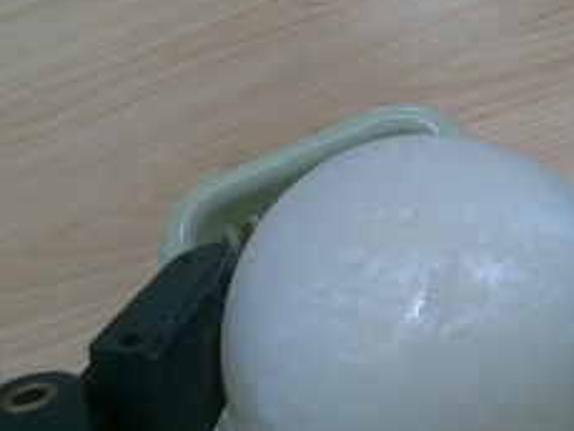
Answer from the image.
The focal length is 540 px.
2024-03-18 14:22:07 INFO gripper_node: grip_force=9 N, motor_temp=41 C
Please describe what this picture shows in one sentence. A large, round, glossy white object is seen beside a black gripper part, with a pale green tray-like container behind it on a light wood-grain surface.
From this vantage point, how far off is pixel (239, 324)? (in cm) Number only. 7.8
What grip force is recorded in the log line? The recorded grip force is 9 N.
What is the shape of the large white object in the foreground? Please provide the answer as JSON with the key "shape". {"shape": "round"}
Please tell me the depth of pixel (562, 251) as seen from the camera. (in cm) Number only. 7.0
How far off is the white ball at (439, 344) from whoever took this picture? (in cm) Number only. 6.5
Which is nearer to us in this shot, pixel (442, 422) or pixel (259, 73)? pixel (442, 422)
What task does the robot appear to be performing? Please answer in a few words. Handling a round white object
